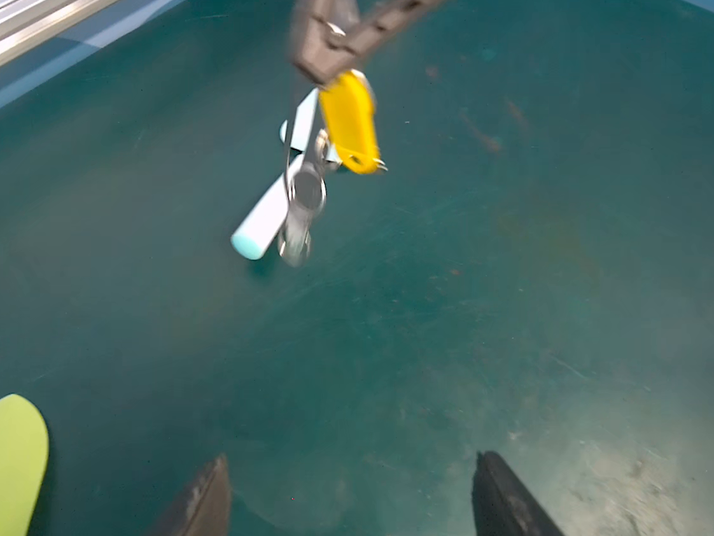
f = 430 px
Question: If the pale blue trowel were slid left in the camera's view with the gripper held still, would the two get closer?
Answer: no

Question: In the camera's view, which direction should the gripper travel to get farther from the pale blue trowel, right or left?
Answer: right

